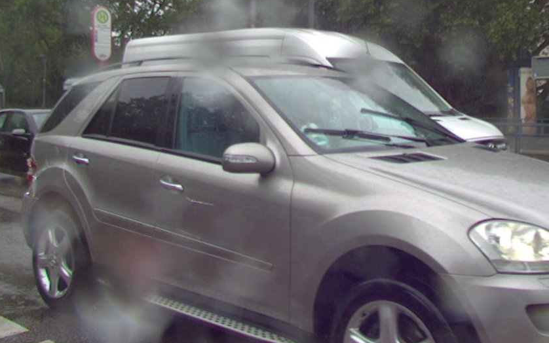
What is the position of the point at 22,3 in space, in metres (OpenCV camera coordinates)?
(-20.05, -13.14, 52.52)

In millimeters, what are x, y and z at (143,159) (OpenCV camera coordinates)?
(-813, -83, 4170)

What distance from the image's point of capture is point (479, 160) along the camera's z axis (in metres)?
3.42

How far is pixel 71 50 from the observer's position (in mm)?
58200

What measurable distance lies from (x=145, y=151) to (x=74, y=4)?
50.5 metres

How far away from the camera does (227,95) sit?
150 inches

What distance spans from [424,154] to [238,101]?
3.54 ft

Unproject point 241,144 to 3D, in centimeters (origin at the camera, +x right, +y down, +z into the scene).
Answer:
(-18, -15, 357)

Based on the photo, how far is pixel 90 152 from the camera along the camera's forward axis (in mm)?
4566

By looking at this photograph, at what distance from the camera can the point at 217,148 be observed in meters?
3.42

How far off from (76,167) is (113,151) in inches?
19.0

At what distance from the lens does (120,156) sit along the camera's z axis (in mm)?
4312

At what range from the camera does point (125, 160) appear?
13.9 feet

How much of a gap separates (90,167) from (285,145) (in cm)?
172

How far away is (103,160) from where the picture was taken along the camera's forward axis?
14.5 ft

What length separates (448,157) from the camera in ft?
11.2
